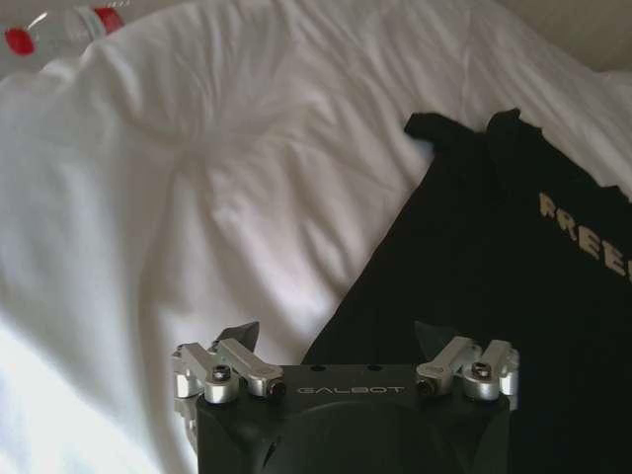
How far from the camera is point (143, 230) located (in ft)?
0.907

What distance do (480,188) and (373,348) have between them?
0.271m

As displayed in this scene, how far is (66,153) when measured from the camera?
0.848 feet

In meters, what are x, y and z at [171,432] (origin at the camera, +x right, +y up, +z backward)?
(-0.085, -0.112, -0.226)

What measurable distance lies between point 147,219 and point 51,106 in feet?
0.333

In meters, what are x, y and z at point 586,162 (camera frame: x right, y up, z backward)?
(0.501, 0.147, -0.720)

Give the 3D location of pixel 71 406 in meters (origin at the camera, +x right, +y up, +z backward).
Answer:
(-0.132, -0.089, -0.208)

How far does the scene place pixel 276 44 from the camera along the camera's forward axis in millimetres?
505

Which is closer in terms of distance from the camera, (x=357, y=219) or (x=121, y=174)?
(x=121, y=174)

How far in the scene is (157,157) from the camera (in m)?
0.313

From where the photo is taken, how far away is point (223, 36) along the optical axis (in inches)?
17.61

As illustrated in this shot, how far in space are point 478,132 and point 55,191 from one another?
51.3 centimetres

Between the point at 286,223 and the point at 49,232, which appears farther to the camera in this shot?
the point at 286,223

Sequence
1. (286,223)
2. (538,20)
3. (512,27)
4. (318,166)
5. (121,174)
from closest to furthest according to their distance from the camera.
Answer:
1. (121,174)
2. (286,223)
3. (318,166)
4. (512,27)
5. (538,20)

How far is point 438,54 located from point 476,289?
550mm

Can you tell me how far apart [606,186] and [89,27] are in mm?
818

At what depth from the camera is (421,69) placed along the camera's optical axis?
2.143ft

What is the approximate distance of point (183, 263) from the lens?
281 mm

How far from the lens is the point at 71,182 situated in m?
0.252

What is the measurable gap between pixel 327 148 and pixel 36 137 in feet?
0.806

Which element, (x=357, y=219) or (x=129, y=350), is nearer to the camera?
(x=129, y=350)

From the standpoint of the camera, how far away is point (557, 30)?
3007mm

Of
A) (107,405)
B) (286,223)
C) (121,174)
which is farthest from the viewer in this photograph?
(286,223)
